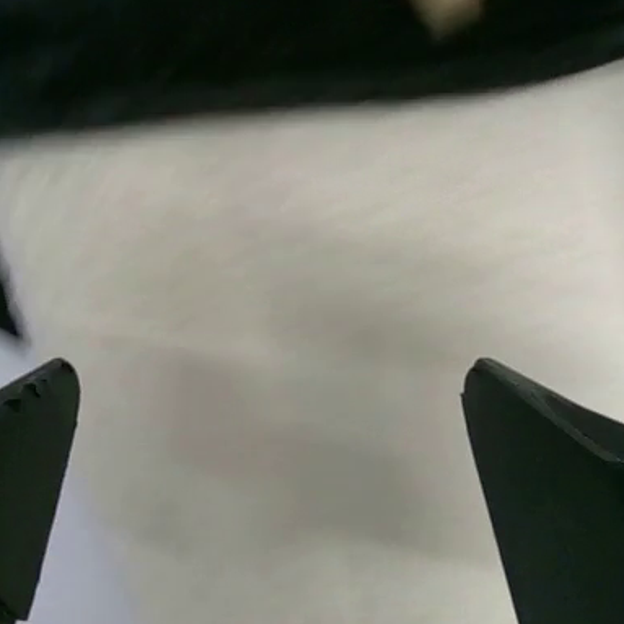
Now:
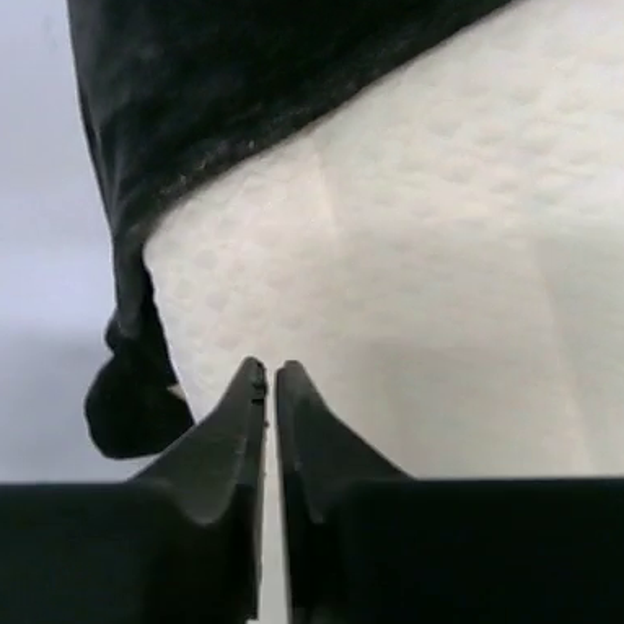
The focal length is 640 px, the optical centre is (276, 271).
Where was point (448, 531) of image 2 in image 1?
on the gripper
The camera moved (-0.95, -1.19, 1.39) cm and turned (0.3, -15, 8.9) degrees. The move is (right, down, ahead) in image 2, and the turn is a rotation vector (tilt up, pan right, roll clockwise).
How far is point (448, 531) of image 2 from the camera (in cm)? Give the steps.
Same point in image 1: it moves with the camera, so can't triangulate
Estimated depth ≈ 3.2 cm
